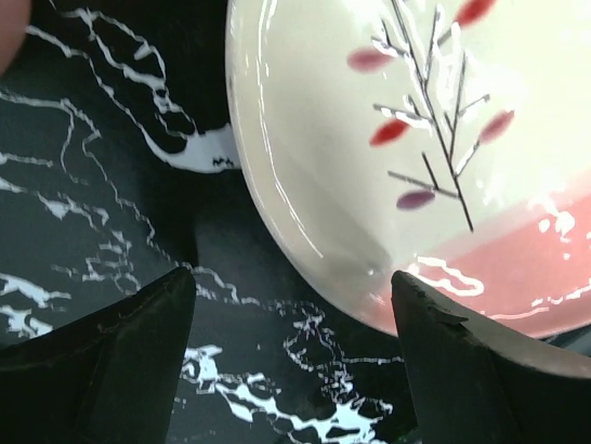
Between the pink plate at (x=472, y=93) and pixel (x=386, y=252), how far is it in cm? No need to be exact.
6 cm.
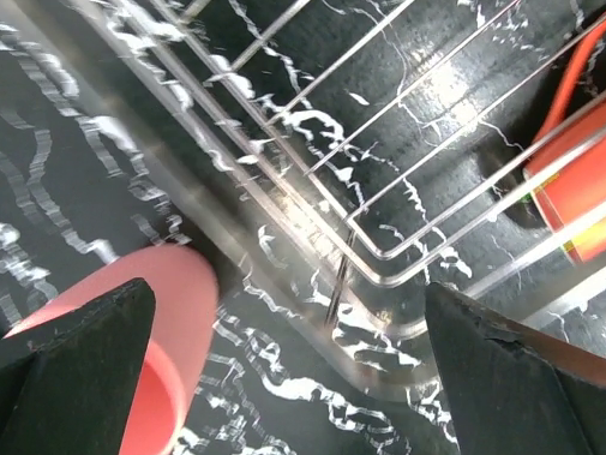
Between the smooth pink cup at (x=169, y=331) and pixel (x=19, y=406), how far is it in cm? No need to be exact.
11 cm.
